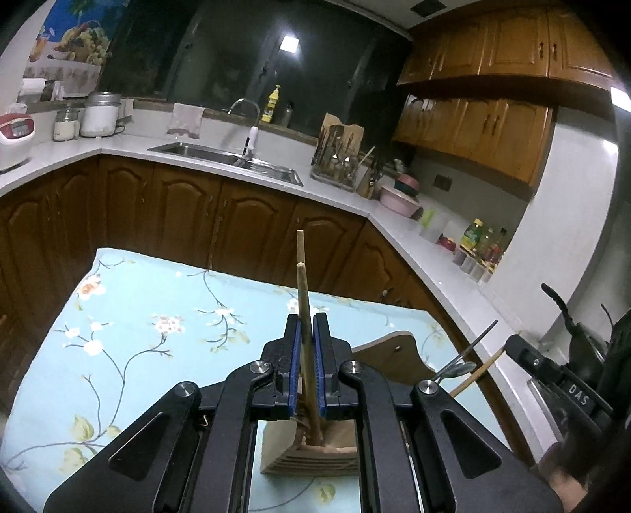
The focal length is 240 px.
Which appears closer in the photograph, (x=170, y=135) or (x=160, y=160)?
(x=160, y=160)

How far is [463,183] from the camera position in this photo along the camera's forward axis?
1.205 metres

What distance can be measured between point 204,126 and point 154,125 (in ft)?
1.239

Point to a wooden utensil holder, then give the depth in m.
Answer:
(311, 453), 0.132 m

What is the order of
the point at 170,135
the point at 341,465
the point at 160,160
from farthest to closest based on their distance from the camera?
the point at 170,135 > the point at 160,160 > the point at 341,465

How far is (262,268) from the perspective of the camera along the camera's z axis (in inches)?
50.09

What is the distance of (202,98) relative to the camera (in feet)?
4.375

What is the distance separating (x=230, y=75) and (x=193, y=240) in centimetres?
120.2

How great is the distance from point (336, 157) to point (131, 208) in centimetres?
118.6

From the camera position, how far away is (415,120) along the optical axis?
4.312 ft

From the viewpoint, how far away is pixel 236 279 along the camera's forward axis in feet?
1.492

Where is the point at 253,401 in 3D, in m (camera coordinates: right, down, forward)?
(-0.016, 0.045, 0.066)

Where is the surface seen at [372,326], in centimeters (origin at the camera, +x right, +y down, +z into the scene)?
(13.8, 13.6, 46.5)

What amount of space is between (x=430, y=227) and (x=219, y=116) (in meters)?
1.423

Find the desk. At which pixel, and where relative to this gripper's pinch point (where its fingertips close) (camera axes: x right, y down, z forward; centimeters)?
(130, 317), offset (-25.1, 4.9, 15.1)

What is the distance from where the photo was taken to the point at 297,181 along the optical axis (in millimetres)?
1234

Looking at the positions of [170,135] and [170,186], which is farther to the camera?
[170,135]

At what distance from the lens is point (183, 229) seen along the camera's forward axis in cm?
109.9

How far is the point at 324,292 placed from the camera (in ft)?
4.606
